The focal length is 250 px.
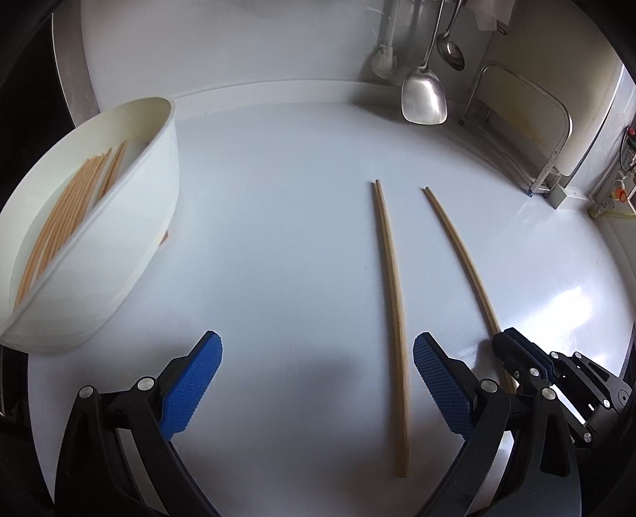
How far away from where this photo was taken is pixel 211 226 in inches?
7.03

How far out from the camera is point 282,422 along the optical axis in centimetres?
11.2

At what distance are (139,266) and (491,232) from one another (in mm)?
312

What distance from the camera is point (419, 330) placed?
147mm

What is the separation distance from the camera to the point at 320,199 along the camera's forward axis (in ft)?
0.665

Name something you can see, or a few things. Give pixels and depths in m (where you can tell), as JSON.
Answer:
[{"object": "brush", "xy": [384, 60]}, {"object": "white tub", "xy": [119, 247], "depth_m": 0.105}, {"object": "ladle", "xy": [451, 52]}, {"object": "steel spatula", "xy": [423, 96], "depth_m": 0.270}]

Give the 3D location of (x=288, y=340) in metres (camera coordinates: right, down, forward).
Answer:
(-0.017, 0.044, 0.139)

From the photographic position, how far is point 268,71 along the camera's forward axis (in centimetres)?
27.7

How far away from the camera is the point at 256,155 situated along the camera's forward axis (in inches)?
9.20

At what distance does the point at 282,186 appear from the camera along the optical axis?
209 mm

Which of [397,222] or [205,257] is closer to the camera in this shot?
[205,257]

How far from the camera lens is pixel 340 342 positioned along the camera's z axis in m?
0.140

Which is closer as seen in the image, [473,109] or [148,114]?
[148,114]

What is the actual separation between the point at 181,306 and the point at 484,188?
347mm

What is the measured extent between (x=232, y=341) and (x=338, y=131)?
0.268 m

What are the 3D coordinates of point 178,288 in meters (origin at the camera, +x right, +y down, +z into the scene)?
(-0.096, 0.016, 0.149)

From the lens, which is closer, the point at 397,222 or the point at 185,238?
the point at 185,238

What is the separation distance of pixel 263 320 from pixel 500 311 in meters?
0.184
